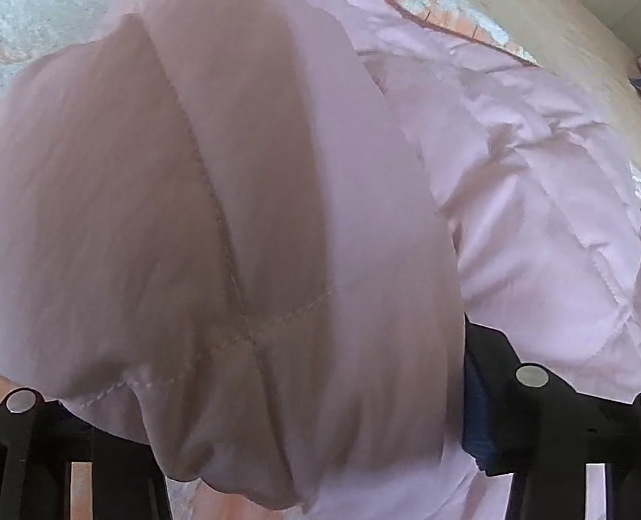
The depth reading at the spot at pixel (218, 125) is 8 centimetres.
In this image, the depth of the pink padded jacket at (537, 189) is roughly 14 centimetres.
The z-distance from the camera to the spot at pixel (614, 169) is 18 centimetres.
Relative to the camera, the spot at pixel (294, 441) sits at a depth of 8 centimetres.
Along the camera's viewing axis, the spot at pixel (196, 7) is 9 centimetres out.
